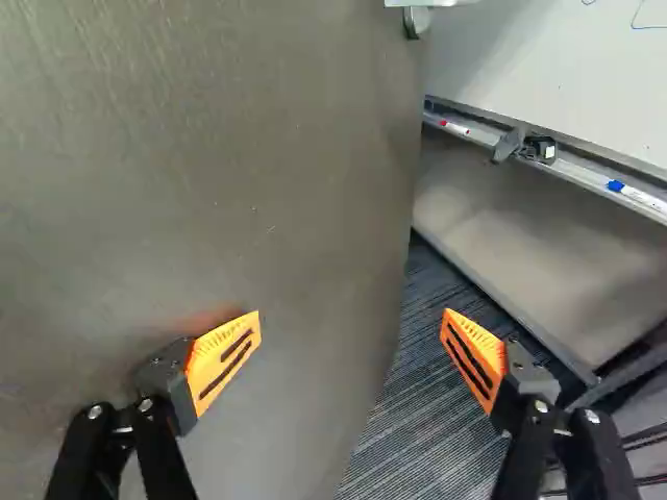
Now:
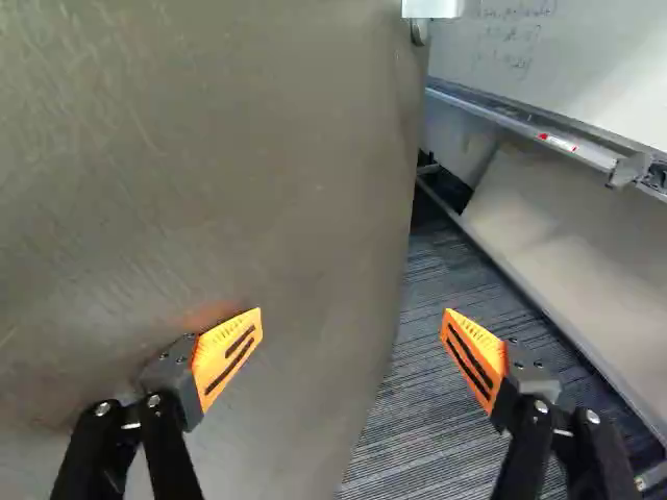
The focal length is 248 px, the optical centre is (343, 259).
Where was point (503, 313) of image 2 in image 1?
[441, 286]
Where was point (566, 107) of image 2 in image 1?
[456, 94]
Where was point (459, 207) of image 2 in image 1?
hidden
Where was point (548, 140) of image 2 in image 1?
[447, 126]
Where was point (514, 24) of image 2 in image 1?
hidden
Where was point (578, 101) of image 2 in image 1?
[465, 88]
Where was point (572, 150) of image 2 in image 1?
[466, 133]
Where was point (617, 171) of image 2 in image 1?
[499, 147]
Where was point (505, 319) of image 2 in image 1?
[443, 291]
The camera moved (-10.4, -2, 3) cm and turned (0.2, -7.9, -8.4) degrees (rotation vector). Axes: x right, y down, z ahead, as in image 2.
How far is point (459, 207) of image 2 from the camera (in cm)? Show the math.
Match in image 1: hidden, so can't triangulate
Depth by eye ≈ 163.5 cm
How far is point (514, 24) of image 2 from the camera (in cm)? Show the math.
Match in image 1: hidden, so can't triangulate
Depth by eye ≈ 79.9 cm
